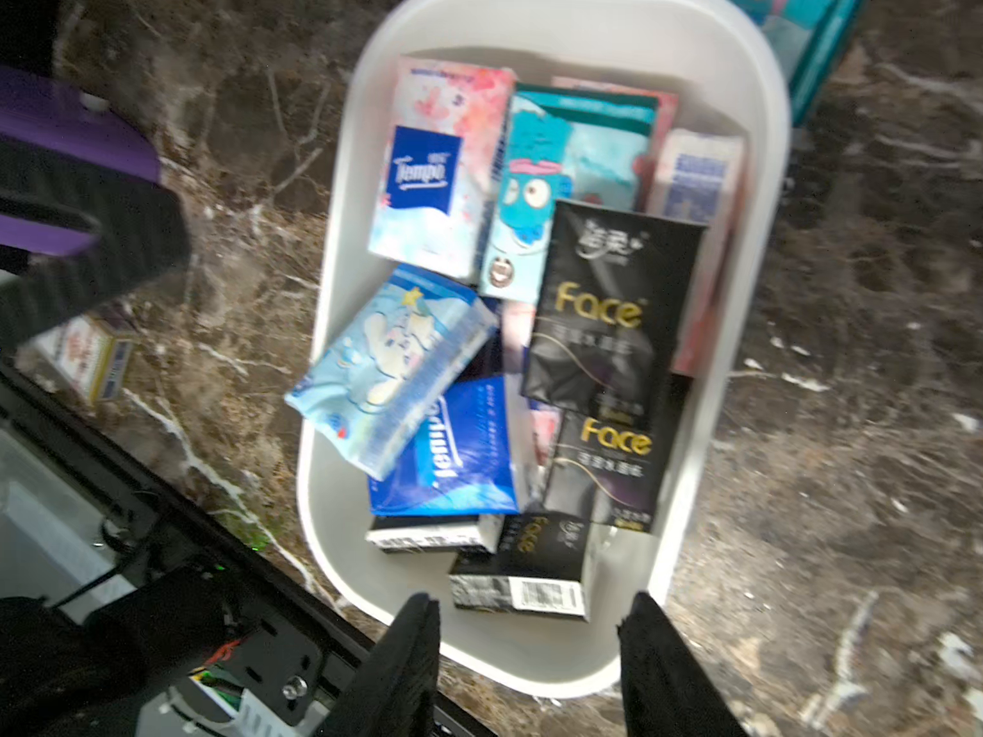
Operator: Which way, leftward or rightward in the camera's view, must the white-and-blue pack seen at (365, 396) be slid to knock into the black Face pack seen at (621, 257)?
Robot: rightward
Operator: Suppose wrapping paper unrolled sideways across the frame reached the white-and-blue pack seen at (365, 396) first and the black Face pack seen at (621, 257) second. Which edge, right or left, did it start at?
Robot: left
